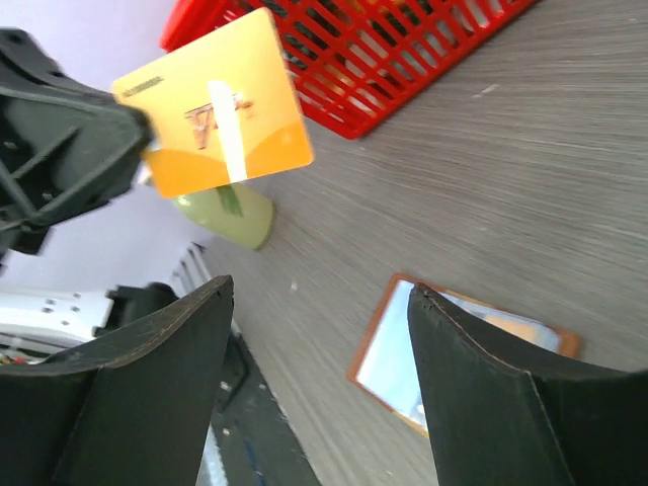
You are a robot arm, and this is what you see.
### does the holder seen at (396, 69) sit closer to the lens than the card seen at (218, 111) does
no

